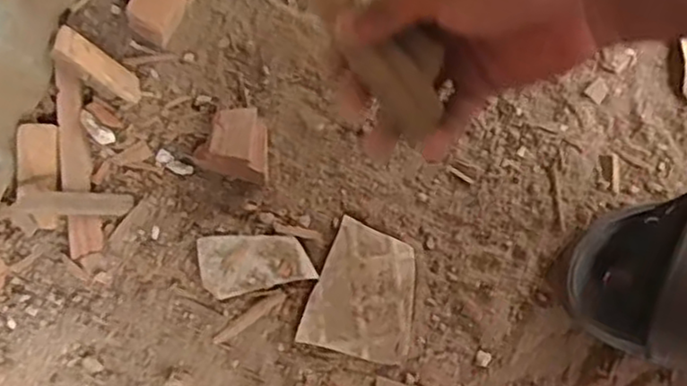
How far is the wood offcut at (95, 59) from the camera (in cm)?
49.1
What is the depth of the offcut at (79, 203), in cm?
46.4
